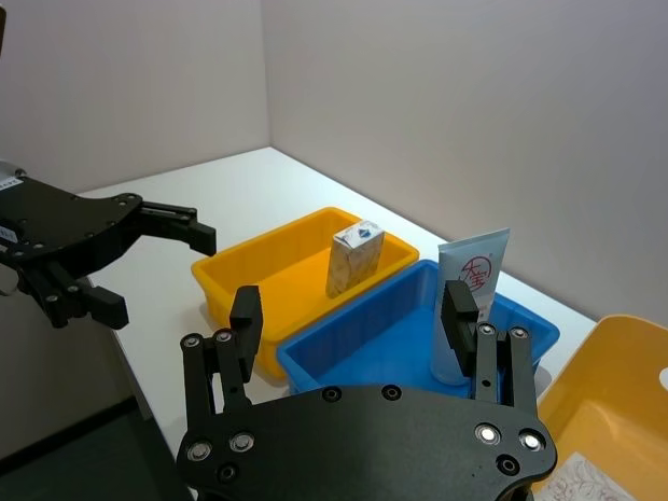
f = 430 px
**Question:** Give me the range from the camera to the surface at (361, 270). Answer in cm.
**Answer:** That's 53.1cm.

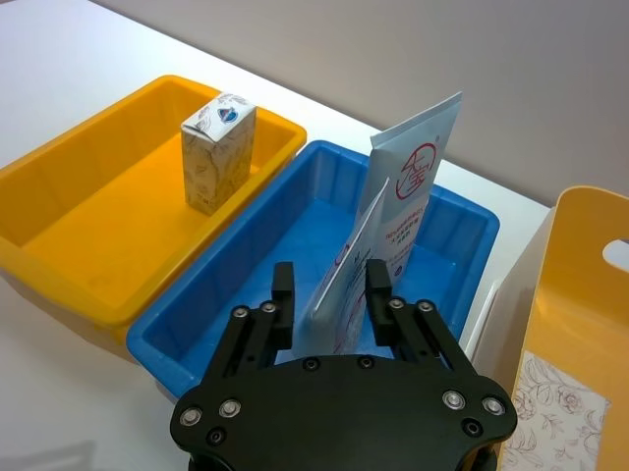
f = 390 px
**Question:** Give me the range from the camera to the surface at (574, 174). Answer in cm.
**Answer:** That's 38.2cm.

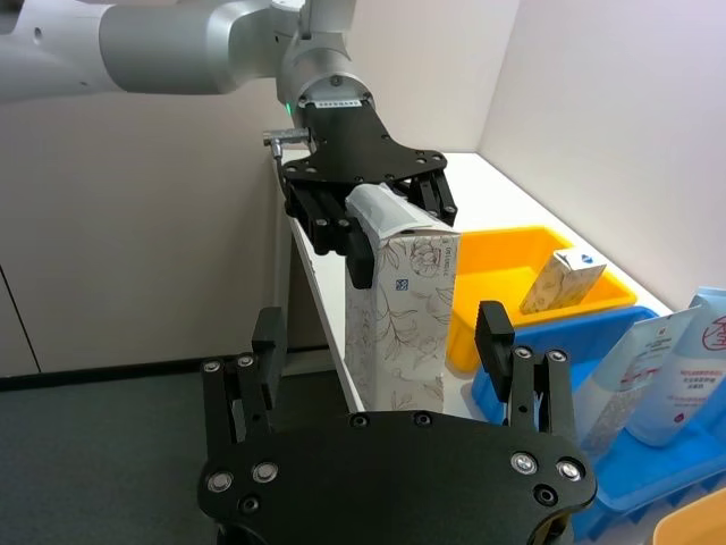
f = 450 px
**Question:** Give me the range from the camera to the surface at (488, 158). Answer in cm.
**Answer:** That's 102.9cm.

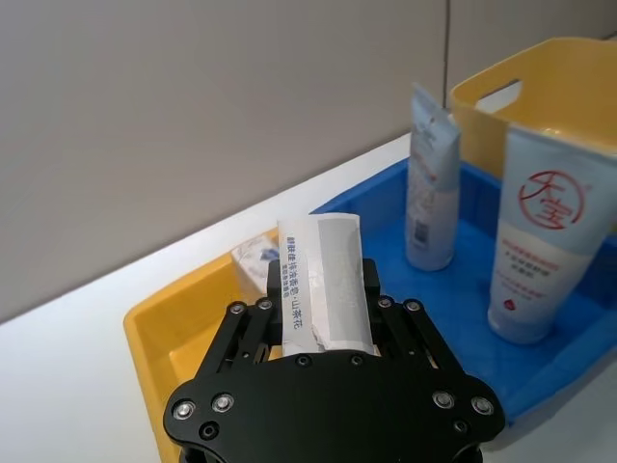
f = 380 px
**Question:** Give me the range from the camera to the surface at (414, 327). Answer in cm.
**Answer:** That's 14.2cm.

